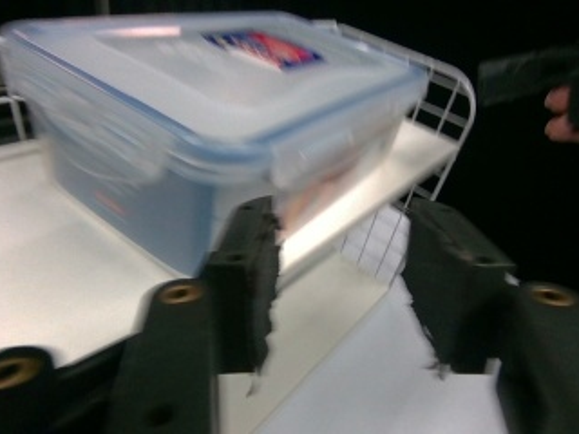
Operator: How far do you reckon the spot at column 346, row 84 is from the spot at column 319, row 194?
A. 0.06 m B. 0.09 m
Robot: A.
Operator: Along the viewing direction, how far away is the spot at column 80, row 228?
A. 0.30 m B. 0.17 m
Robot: B.
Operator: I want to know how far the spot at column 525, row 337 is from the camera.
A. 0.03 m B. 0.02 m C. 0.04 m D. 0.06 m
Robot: D.
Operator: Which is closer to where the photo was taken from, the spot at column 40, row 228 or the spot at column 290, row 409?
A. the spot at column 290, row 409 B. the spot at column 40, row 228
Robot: B.
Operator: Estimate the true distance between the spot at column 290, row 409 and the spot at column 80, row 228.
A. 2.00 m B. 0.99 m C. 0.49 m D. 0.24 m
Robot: D.
